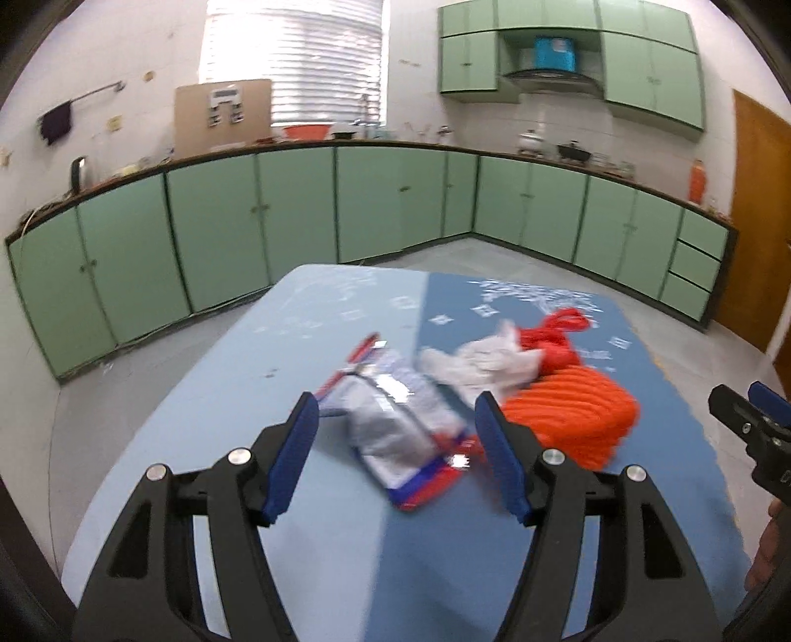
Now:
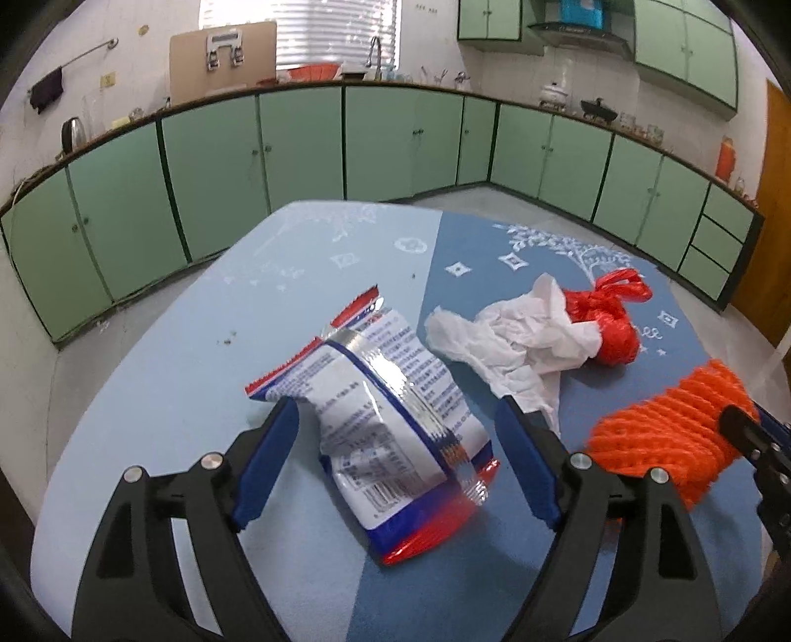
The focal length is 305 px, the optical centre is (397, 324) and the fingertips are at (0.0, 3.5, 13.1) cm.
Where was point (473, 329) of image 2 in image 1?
[452, 361]
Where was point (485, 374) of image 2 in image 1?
[462, 390]
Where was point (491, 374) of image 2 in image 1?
[466, 390]
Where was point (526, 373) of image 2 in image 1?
[490, 387]
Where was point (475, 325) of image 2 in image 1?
[453, 358]
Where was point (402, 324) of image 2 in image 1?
[400, 358]
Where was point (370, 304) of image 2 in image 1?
[375, 346]
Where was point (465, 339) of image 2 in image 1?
[446, 367]
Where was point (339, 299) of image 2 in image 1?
[350, 342]
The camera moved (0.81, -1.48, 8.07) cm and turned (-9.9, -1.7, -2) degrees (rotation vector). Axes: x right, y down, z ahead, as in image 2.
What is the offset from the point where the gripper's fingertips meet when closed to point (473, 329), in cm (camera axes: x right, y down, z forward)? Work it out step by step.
Same point in image 1: (452, 361)
Lens distortion: small
Corrected for the turn = (452, 361) rotated by (9.9, 1.7, 2) degrees = (461, 310)
Disparity in y = 310 - 329 = -19 px
Pixels from centre = 310 - 324 = -14 px
Depth = (focal length × move down - pixels from centre × move ahead) / disparity = (305 × (-1.48) - (-14) × 8.07) / (-19) = (-451.4 - (-112.98)) / (-19) = -338.42 / (-19) = 17.8 cm
Right of the camera = (x - centre x) × depth / focal length = (473 - 397) × 17.8 / 305 = 4.4 cm
Down from the camera = (y - centre y) × depth / focal length = (329 - 324) × 17.8 / 305 = 0.3 cm
From the fingertips = (right, down, depth) - fingertips = (4.4, 0.3, 17.8) - (0.0, 3.5, 13.1) = (4.4, -3.2, 4.7) cm
Is that point where the fingertips would close? no
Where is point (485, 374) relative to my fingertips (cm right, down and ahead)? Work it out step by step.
Same point in image 1: (462, 390)
Lens distortion: small
Corrected for the turn = (462, 390) rotated by (9.9, 1.7, 2) degrees = (469, 339)
Disparity in y = 339 - 374 = -35 px
Pixels from centre = 339 - 324 = 15 px
Depth = (focal length × move down - pixels from centre × move ahead) / disparity = (305 × (-1.48) - 15 × 8.07) / (-35) = (-451.4 - 121.05) / (-35) = -572.45 / (-35) = 16.4 cm
Right of the camera ≈ 4.9 cm
Down from the camera ≈ 2.8 cm
From the fingertips = (right, down, depth) - fingertips = (4.9, 2.8, 16.4) - (0.0, 3.5, 13.1) = (4.9, -0.7, 3.3) cm
Is that point where the fingertips would close? no
